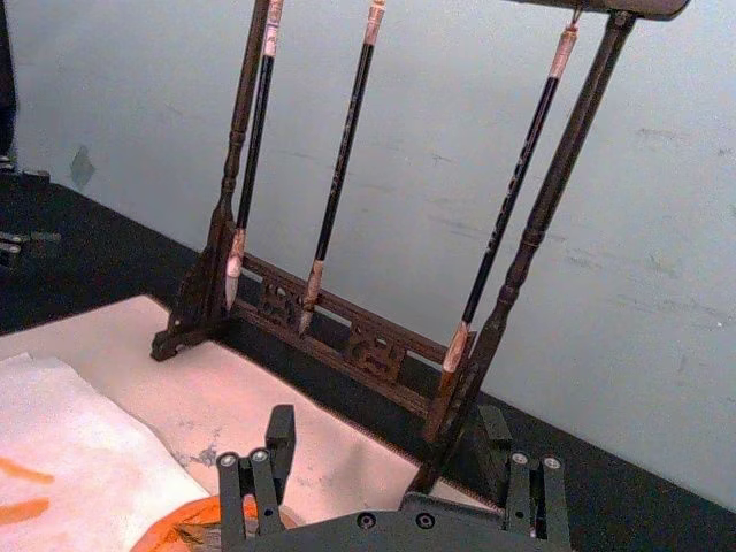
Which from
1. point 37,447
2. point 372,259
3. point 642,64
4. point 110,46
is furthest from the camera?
point 110,46

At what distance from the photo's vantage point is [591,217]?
1.346 ft

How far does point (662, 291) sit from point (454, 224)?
198mm

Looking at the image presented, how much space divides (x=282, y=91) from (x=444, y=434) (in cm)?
43.1

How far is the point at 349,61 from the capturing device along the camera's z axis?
49.2cm

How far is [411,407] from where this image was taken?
0.342 m

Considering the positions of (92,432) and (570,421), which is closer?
(92,432)

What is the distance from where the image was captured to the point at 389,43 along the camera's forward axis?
466 millimetres

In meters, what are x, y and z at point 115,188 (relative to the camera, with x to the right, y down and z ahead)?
(-0.411, -0.146, 0.740)

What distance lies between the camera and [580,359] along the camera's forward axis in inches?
17.41

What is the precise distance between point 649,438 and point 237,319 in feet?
1.423

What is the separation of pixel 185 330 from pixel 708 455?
1.616 feet

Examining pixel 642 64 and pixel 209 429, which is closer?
pixel 209 429

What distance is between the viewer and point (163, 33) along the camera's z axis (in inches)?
24.18

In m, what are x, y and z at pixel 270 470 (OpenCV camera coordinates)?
(-0.028, 0.059, 0.135)

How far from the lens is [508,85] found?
0.419 meters

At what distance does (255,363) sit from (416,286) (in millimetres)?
194

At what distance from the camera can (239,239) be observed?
0.386m

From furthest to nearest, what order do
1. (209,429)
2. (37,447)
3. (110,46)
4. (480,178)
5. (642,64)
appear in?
(110,46) → (480,178) → (642,64) → (209,429) → (37,447)

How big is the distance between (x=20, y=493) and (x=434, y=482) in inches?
10.25

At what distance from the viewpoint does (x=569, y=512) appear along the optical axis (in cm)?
35.6

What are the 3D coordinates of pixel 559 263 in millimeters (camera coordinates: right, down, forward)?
(186, -12, 433)

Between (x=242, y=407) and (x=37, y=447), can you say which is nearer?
(x=37, y=447)
